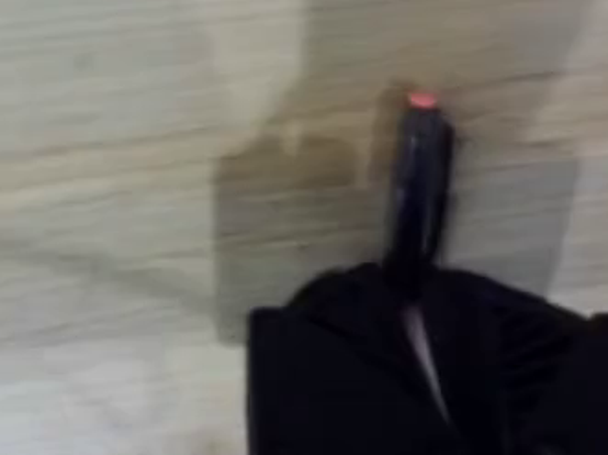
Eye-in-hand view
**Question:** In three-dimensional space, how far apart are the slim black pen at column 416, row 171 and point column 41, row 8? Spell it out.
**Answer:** four inches

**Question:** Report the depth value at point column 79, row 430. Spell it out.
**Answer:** nine inches

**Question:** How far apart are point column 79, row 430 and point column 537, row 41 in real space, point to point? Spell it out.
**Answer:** seven inches

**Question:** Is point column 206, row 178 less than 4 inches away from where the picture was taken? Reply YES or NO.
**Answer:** NO

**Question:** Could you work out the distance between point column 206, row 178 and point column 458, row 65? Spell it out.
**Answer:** three inches

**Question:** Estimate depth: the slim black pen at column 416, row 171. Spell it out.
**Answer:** eight inches

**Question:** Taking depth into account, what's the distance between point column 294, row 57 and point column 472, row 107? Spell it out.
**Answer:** two inches

